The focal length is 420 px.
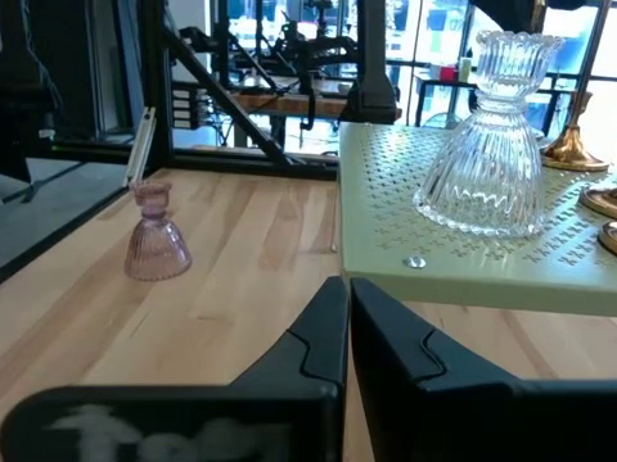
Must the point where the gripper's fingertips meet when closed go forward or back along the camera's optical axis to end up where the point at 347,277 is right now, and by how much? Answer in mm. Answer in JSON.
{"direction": "forward", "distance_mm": 51}

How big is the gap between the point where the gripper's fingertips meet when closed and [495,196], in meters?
0.129

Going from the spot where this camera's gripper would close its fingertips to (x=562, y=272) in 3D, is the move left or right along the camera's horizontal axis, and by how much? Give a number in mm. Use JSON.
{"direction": "right", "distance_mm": 92}

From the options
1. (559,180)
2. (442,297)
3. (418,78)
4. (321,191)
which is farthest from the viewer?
(418,78)

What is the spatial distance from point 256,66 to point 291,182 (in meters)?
1.495

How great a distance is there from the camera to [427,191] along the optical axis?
230 millimetres

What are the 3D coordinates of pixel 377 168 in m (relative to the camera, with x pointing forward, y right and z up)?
(0.292, 0.048, 0.044)

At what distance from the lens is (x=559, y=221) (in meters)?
0.223

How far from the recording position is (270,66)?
212.1 centimetres

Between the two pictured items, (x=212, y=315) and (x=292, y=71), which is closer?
(x=212, y=315)

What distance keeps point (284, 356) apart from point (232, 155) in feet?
2.541

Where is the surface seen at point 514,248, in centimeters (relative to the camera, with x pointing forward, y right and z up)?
(18.9, 9.5, -0.8)

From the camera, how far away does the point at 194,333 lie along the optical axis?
362 mm

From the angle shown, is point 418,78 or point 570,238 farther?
point 418,78

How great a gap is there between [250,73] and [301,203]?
5.475 feet

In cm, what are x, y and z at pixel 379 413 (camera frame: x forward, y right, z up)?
(7.9, 1.4, -3.5)

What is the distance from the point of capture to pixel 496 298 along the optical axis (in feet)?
0.533

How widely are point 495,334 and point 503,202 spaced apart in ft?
0.719

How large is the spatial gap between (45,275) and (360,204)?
0.364 m

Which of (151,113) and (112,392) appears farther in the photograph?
(151,113)

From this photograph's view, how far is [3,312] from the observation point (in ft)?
1.220

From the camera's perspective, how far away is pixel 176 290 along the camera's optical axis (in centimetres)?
41.8

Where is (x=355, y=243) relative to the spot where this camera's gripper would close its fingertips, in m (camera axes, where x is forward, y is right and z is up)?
(0.075, 0.008, 0.013)

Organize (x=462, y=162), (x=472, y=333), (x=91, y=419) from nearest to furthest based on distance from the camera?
(x=91, y=419)
(x=462, y=162)
(x=472, y=333)

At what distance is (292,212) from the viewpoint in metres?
0.623

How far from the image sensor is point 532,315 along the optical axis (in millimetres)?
405

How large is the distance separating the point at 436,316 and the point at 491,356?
0.209ft
